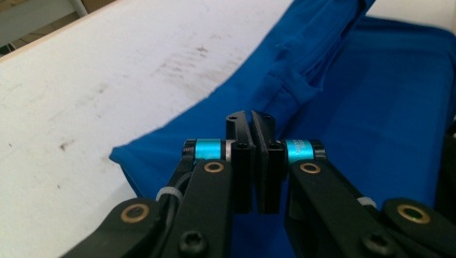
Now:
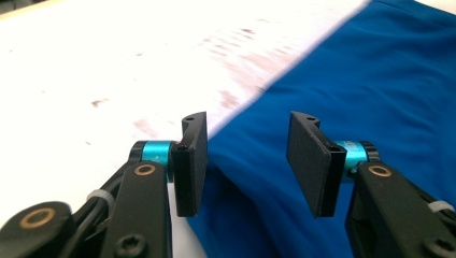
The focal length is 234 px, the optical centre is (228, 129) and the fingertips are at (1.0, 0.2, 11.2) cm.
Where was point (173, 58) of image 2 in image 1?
[134, 88]
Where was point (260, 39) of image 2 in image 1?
[214, 55]
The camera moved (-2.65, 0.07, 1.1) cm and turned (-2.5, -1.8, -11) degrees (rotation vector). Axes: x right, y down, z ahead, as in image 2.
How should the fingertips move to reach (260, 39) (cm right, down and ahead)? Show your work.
Same point in image 1: (214, 55)
Lens distortion: small
With the camera's turn undone = (214, 55) rotated by (2.5, 1.8, 11) degrees = (237, 43)
Disparity in x = 237 - 260 = -23 px
Pixels from centre = 237 - 228 = 9 px
Depth = (focal length * move right - pixels from centre * move ahead) / disparity = (234 * (-2.65) - 9 * 1.1) / (-23) = (-620.1 - 9.9) / (-23) = -630 / (-23) = 27.4 cm
Right of the camera = (x - centre x) * depth / focal length = (260 - 228) * 27.4 / 234 = 3.7 cm
Down from the camera = (y - centre y) * depth / focal length = (39 - 129) * 27.4 / 234 = -10.5 cm
From the fingertips = (right, down, depth) - fingertips = (3.7, -10.5, 27.4) - (1.0, 0.2, 11.2) = (2.7, -10.7, 16.2) cm
Between the fingers? no
